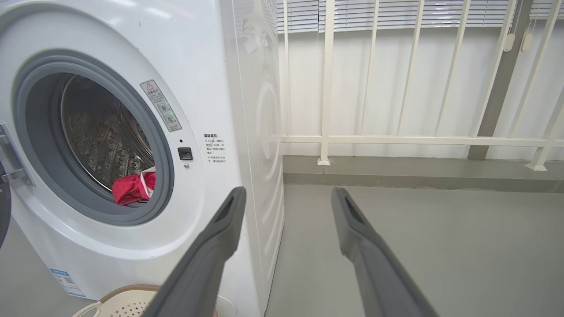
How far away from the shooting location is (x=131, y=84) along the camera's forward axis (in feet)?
1.084

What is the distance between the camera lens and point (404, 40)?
1088 mm

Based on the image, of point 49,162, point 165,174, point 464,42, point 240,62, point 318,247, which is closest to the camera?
point 240,62

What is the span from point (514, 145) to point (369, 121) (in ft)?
2.579

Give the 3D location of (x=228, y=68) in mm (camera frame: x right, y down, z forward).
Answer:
(-71, -145, 291)

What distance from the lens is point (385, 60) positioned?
1141 millimetres

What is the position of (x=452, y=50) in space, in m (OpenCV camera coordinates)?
(0.876, -0.640, 1.059)

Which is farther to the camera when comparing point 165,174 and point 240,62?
point 165,174

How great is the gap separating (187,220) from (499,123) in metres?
1.685

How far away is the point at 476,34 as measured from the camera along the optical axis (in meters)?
1.021

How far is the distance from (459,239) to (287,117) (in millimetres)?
1024

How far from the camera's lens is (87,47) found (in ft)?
1.033

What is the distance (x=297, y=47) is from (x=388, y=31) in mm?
475

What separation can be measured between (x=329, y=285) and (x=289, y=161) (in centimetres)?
84.8

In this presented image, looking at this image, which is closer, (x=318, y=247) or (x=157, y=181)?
(x=157, y=181)

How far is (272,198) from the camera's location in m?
0.623

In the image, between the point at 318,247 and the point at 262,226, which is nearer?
the point at 262,226

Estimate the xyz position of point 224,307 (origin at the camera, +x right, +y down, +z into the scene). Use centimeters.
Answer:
(-13.6, 31.3, 50.9)

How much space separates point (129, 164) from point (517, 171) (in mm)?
1851

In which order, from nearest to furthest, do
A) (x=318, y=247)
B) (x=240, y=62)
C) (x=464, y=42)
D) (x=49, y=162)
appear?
1. (x=240, y=62)
2. (x=49, y=162)
3. (x=318, y=247)
4. (x=464, y=42)

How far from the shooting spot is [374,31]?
1.025 m

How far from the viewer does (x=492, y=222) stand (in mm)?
878

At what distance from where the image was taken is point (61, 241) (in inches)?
19.66
